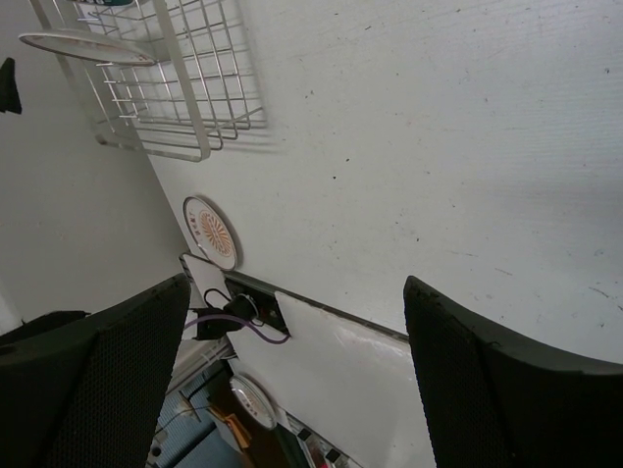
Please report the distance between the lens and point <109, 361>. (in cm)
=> 8.9 cm
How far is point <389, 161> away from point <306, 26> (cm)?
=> 16.8 cm
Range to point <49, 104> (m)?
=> 0.809 m
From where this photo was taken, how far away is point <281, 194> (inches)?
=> 23.2 in
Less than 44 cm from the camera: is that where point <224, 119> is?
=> No
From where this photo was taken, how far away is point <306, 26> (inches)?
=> 16.0 in
